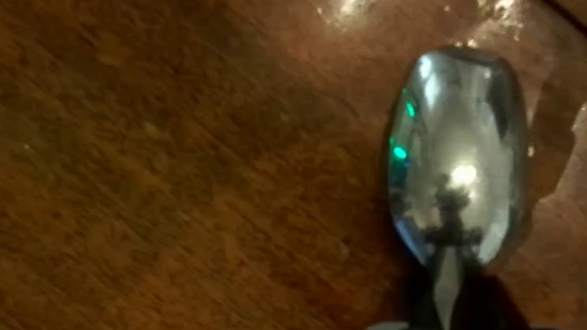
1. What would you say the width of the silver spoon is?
3.7cm.
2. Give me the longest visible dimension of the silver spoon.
6.4cm.
